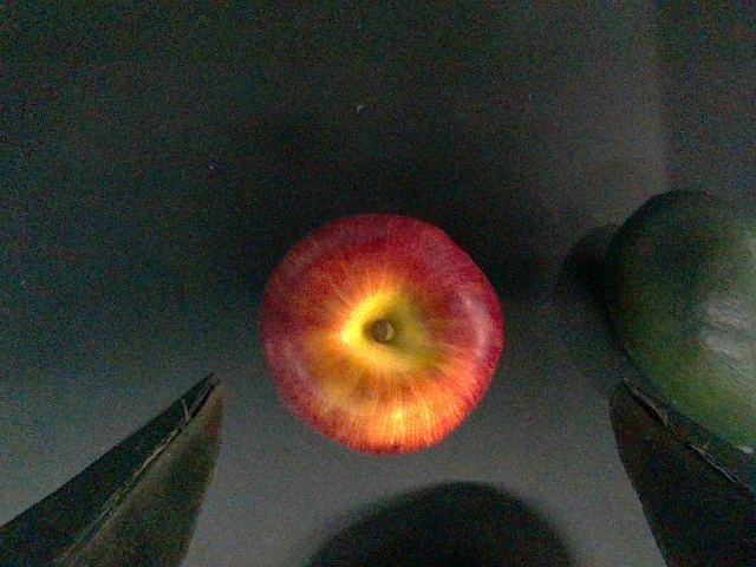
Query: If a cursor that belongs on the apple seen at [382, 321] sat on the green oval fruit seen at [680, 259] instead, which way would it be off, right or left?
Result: right
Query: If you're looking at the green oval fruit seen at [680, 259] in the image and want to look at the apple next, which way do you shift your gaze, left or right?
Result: left
